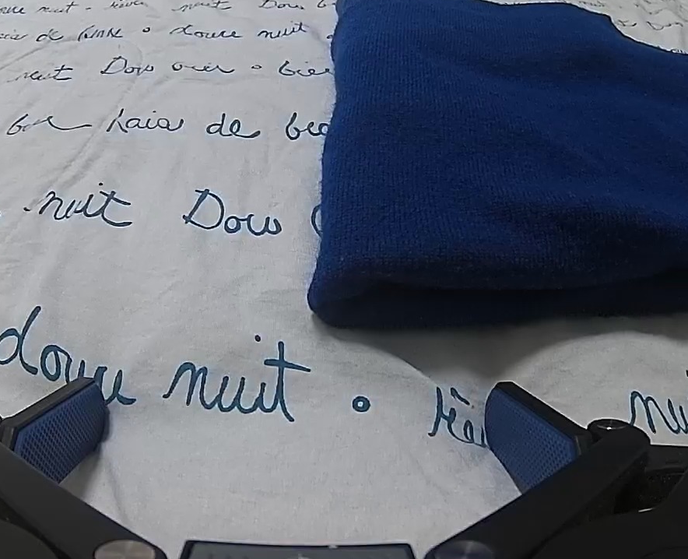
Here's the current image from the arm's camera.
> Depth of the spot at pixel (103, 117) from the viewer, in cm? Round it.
24
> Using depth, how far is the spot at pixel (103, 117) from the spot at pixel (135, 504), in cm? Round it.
19
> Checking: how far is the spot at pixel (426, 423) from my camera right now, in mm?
134
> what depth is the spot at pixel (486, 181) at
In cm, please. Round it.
16
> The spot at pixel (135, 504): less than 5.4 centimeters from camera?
No.
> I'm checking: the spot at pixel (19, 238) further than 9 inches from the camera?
No.
